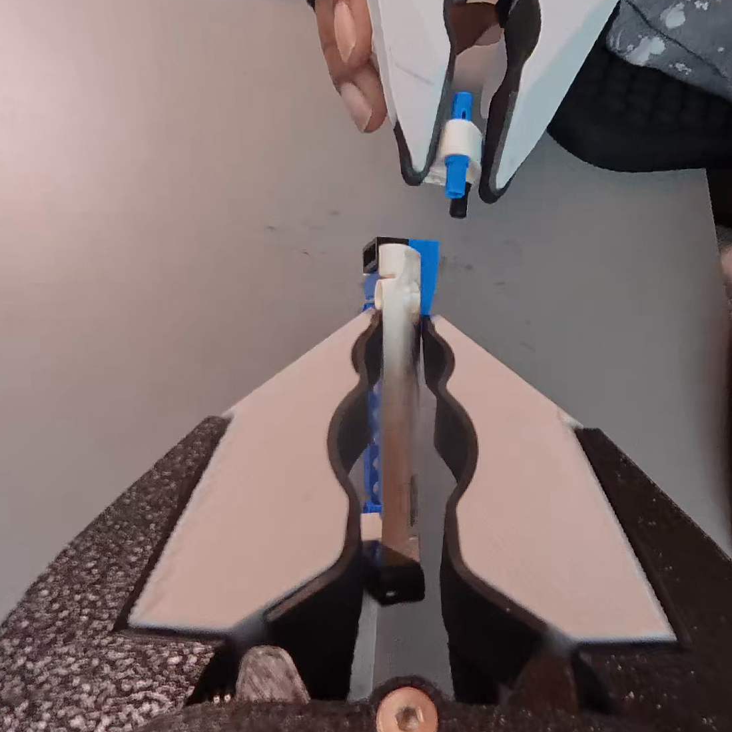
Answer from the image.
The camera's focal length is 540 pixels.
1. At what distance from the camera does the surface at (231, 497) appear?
Maybe 8 cm.
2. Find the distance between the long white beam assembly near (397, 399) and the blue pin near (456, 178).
I get 5 cm.
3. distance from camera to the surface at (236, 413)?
Its depth is about 10 cm.
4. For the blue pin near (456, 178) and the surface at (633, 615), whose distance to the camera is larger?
The blue pin near (456, 178) lies farther out.
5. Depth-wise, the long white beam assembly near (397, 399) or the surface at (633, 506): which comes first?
That would be the surface at (633, 506).
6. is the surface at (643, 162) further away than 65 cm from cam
nope
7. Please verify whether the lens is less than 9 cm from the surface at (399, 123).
nope
